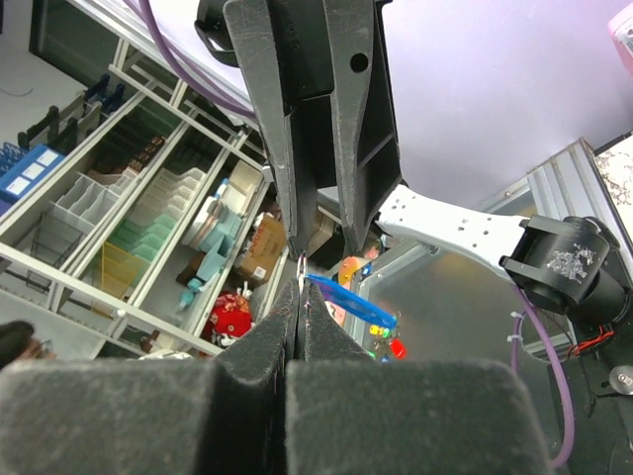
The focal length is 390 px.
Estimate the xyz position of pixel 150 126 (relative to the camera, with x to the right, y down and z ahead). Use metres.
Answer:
(-1.093, -0.736, 2.505)

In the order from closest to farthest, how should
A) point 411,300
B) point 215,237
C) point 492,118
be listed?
point 492,118 < point 411,300 < point 215,237

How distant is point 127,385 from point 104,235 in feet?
6.972

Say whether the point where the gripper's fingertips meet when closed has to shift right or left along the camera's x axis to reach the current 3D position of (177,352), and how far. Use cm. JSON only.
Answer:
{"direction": "left", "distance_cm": 70.1}

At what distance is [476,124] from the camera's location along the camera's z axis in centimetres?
62.0

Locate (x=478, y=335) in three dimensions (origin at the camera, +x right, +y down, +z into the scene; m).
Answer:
(0.237, 0.143, 0.575)

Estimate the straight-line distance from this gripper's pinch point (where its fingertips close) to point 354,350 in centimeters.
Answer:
6.8

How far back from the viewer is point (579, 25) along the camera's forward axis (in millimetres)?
491

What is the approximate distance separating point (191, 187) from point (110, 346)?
1.040 metres

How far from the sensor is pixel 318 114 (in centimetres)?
19.1

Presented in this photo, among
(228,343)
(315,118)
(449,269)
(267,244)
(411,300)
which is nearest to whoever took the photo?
(315,118)

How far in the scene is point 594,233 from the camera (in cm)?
36.9

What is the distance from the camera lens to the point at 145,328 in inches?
79.27

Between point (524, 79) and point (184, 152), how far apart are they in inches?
97.22

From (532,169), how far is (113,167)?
2247 millimetres

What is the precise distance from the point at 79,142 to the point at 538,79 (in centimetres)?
234.2

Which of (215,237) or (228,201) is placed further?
(228,201)

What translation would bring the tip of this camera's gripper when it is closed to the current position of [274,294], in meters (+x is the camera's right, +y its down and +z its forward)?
(-0.262, 0.307, 2.180)

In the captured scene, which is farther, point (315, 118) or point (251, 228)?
point (251, 228)

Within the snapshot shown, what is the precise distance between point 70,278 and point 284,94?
1.850 metres

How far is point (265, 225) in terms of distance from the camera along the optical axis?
2.456 meters

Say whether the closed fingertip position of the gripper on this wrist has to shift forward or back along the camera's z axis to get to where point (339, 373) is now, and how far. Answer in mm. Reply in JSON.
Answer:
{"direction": "back", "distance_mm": 116}

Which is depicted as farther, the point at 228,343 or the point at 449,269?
the point at 228,343

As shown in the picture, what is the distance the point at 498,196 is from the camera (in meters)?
0.704

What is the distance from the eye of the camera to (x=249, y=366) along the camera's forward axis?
0.239 feet

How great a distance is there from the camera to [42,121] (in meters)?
2.095

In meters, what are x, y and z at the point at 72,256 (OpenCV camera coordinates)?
(-1.126, 0.078, 1.757)
